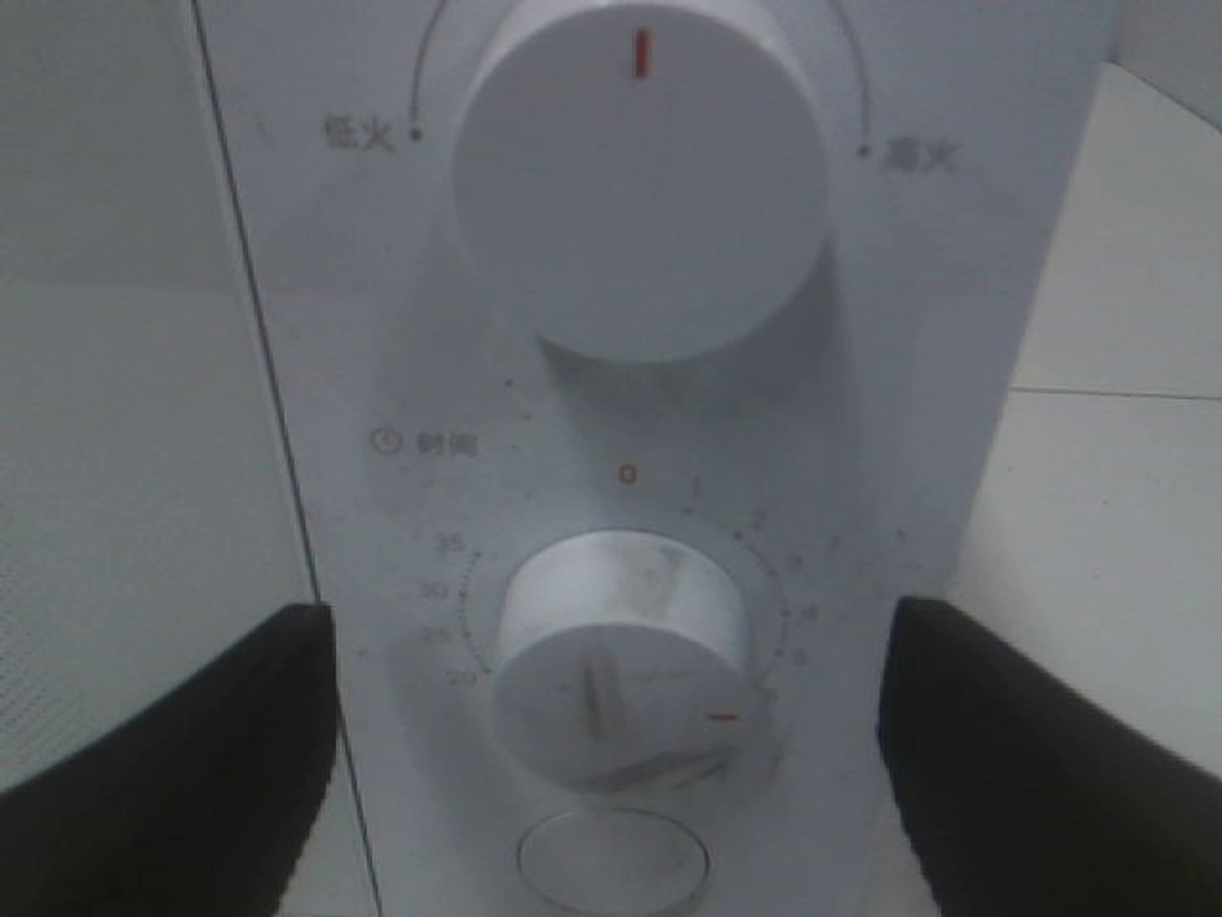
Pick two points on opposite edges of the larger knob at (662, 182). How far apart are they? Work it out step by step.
Physical size ≈ 3.5 cm
Edge pixels: (453, 182), (827, 182)
Apparent size = 827 - 453 = 374 px
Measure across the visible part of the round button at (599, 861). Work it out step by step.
Physical size ≈ 3.5 cm
Edge pixels: (520, 861), (707, 861)
Apparent size = 707 - 520 = 187 px
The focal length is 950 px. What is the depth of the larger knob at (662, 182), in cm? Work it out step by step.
Distance from the camera = focal length · physical size / apparent size = 950 · 3.5 / 374 = 8.9 cm
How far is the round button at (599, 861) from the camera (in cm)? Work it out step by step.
Distance from the camera = focal length · physical size / apparent size = 950 · 3.5 / 187 = 17.8 cm
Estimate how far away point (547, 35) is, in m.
0.084
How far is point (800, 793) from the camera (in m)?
0.165
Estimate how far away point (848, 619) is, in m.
0.142
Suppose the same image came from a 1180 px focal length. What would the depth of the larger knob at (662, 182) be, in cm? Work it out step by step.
Distance from the camera = focal length · physical size / apparent size = 1180 · 3.5 / 374 = 11.0 cm
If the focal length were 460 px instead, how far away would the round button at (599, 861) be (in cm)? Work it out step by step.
Distance from the camera = focal length · physical size / apparent size = 460 · 3.5 / 187 = 8.6 cm
